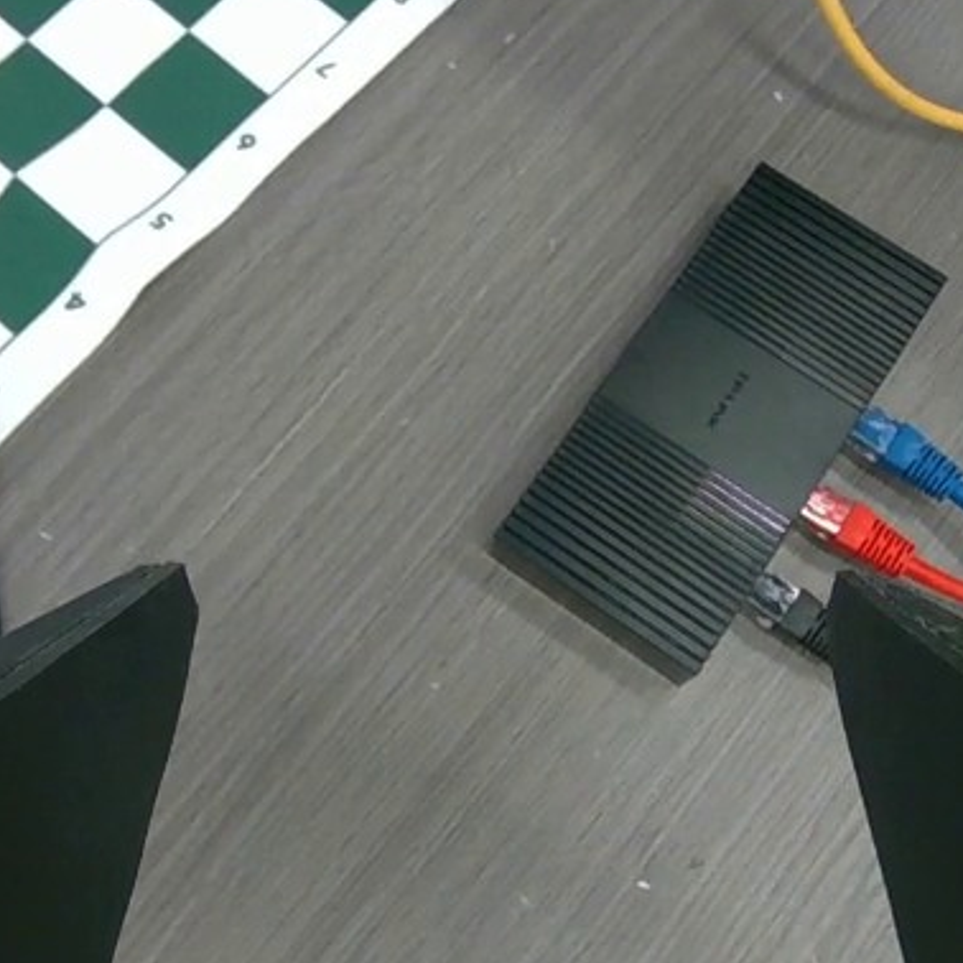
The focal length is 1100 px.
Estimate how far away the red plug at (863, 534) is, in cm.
30.1
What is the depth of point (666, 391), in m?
0.307
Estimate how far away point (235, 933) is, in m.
0.290
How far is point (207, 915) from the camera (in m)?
0.290
